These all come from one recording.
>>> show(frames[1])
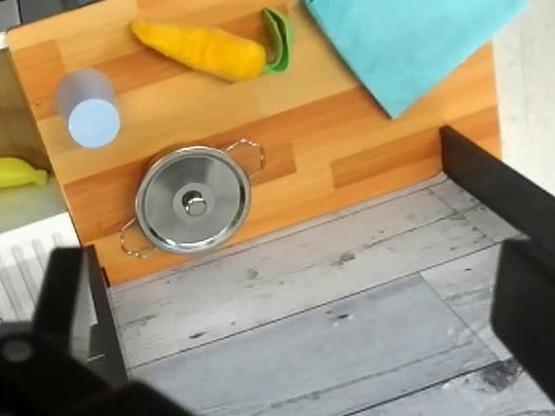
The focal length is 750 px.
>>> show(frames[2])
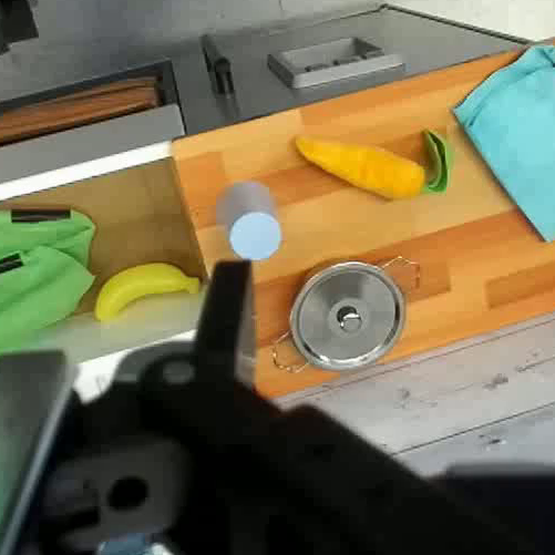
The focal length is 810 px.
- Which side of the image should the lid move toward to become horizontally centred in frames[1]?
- right
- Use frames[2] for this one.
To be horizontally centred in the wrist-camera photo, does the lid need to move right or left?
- left
